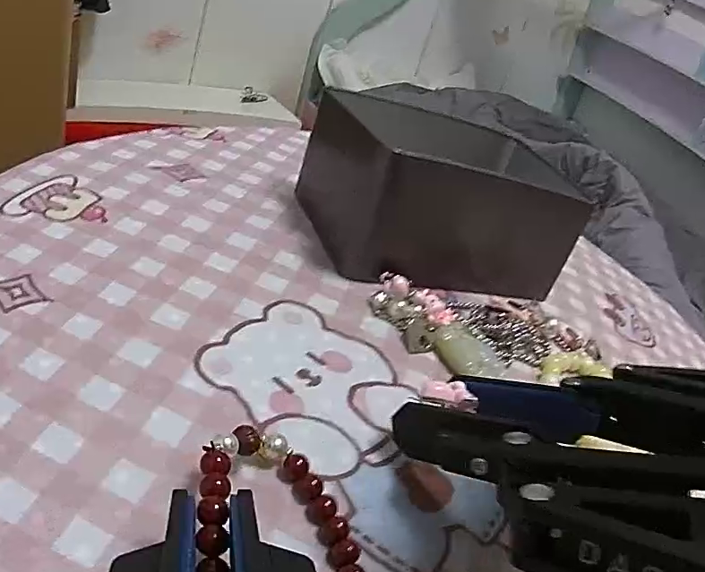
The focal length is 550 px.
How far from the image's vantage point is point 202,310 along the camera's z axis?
0.21 m

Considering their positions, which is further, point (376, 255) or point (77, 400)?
point (376, 255)

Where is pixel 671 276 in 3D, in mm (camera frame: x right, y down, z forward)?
(600, -41, 909)

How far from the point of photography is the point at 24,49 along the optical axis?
0.79m

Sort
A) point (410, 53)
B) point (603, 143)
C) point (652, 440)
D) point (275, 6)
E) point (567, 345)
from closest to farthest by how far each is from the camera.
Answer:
point (652, 440) → point (567, 345) → point (275, 6) → point (410, 53) → point (603, 143)

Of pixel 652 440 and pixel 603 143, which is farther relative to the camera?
pixel 603 143

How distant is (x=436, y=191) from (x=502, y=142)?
13.8 cm

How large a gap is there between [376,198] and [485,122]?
151.0cm

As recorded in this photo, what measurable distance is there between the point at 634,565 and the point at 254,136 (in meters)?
0.36

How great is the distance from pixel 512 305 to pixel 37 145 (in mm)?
960

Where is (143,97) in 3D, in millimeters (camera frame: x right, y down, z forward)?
(-554, -551, 1425)

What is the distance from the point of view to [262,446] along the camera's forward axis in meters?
0.16

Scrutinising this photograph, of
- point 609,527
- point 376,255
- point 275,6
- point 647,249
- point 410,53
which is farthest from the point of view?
point 410,53

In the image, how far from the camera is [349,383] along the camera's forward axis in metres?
0.20

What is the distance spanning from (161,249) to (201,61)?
1591mm

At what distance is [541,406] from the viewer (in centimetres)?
17.4

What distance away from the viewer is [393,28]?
179.6 centimetres

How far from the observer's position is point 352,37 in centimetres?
174.4

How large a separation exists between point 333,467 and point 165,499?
55 millimetres

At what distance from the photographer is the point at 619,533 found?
0.290 ft

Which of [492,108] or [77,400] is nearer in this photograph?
[77,400]

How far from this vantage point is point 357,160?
0.25m

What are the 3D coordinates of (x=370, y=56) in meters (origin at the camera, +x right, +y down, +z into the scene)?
(0.097, -0.788, 1.808)
